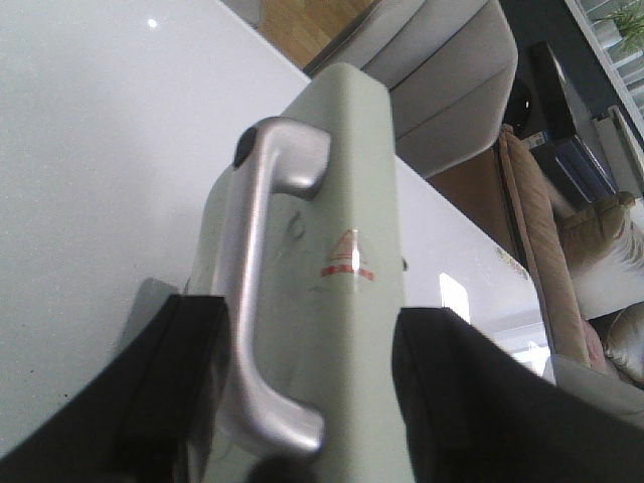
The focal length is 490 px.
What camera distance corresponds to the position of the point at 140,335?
0.308ft

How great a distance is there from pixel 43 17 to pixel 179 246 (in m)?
0.217

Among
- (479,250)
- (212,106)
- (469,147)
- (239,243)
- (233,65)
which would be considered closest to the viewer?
(239,243)

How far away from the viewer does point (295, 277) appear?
8.07 inches

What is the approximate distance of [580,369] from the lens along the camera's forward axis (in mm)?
992

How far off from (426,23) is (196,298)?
1158 millimetres

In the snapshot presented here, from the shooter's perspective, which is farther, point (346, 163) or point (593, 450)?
point (346, 163)

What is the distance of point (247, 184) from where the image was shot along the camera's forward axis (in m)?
0.188

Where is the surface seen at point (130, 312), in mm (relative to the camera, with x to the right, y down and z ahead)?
(-143, 69, 368)

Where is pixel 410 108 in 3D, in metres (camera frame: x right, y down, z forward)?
(0.226, -0.287, 1.280)

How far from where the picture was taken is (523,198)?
65.15 inches

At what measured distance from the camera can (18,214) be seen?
0.334 metres

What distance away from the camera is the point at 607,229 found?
173.6 centimetres

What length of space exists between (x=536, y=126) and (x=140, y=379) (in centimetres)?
213.4

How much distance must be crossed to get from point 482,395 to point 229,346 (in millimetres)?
56

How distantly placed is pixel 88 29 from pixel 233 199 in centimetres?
34.1

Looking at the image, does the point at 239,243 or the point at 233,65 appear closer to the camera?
the point at 239,243

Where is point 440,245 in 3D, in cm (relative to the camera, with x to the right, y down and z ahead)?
(19.2, 4.2, 80.6)

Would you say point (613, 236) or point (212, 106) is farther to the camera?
point (613, 236)

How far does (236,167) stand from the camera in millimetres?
198

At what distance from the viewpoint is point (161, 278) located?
398 mm

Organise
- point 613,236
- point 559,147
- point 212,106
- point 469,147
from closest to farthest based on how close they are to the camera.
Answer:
point 212,106, point 469,147, point 613,236, point 559,147

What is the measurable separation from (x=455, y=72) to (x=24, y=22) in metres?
1.024
